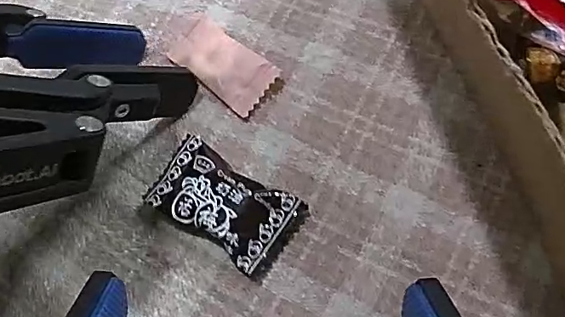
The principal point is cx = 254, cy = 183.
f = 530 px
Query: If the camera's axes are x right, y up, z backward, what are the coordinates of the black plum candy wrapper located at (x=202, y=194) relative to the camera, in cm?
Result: (-1.8, -1.4, -16.9)
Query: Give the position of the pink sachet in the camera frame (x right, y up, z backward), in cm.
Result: (-0.9, 3.0, -19.4)
